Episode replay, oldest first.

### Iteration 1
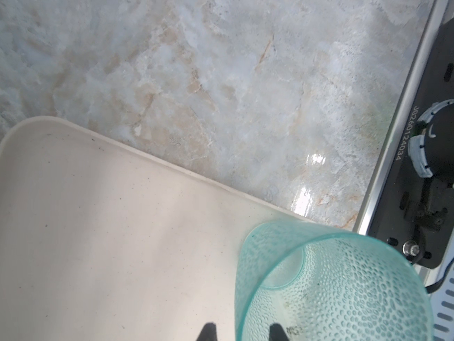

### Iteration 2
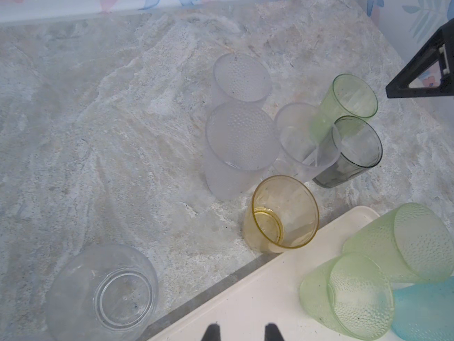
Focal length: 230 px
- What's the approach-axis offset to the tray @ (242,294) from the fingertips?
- In the pointing direction, the distance still to close between the jaws and the tray @ (242,294) is 5.3 inches.
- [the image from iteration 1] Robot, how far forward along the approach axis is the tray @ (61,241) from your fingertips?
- Counting only the direction the gripper points, the tray @ (61,241) is ahead of the jaw tips by 3.7 inches.
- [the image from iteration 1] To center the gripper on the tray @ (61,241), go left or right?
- Relative to the gripper, the tray @ (61,241) is on the left.
